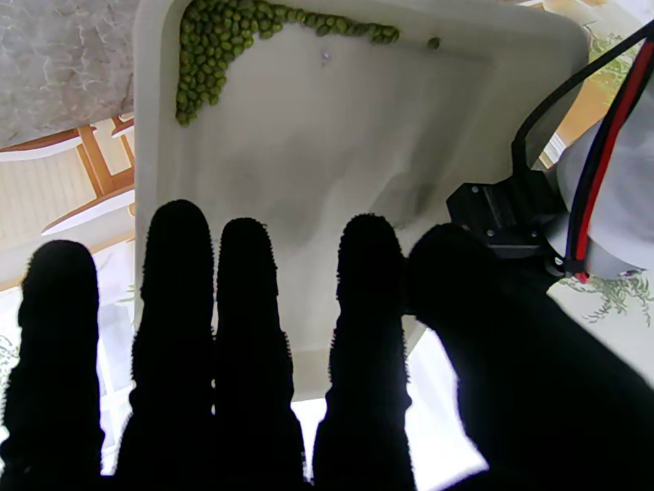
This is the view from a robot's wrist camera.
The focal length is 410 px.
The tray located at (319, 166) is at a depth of 0.245 m.
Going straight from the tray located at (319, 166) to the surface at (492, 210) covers 0.097 m.
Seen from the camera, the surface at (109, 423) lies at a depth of 0.387 m.
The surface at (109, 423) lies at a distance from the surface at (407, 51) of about 0.420 m.
